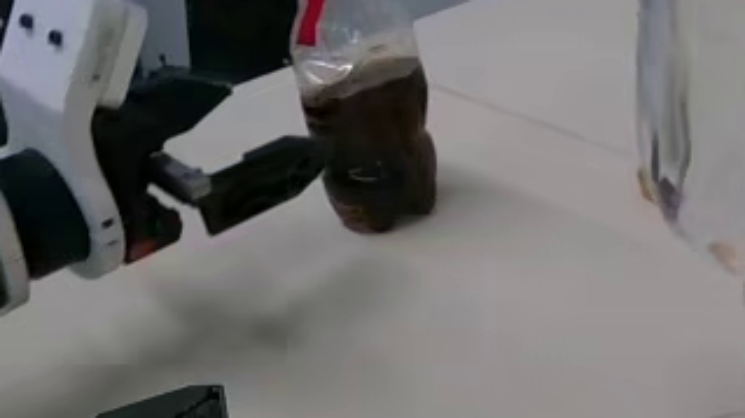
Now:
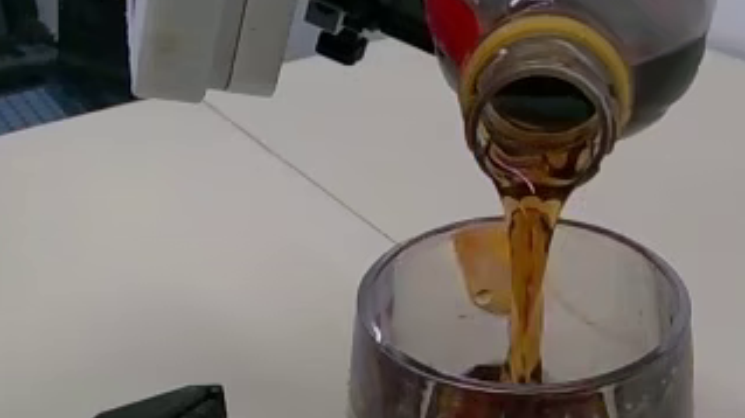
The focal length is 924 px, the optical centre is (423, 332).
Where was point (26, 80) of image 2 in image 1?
hidden
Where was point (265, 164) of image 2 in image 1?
hidden
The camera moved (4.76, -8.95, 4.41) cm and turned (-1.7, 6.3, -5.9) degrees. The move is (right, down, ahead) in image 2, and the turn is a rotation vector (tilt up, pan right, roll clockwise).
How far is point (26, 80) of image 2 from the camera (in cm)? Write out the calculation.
Same point in image 1: hidden, so can't triangulate
Depth ~ 110.8 cm
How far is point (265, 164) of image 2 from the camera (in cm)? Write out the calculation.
Same point in image 1: hidden, so can't triangulate
Depth ~ 63.0 cm
